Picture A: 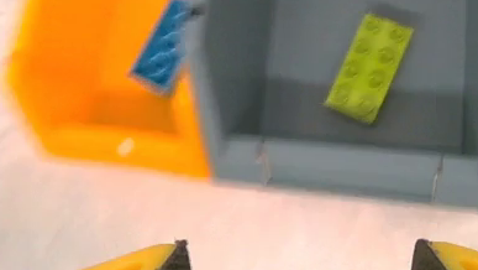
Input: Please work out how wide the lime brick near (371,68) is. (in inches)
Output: 1.3 in
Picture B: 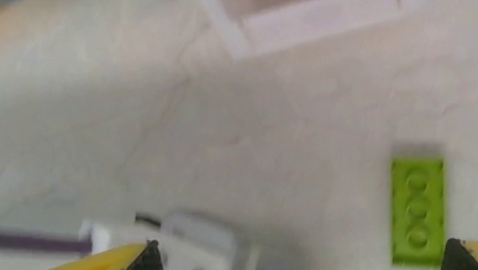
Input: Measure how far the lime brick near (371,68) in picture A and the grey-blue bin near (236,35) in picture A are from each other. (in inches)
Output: 3.4 in
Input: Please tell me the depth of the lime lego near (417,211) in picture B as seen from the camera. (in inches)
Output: 11.2 in
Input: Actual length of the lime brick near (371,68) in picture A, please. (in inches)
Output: 2.6 in
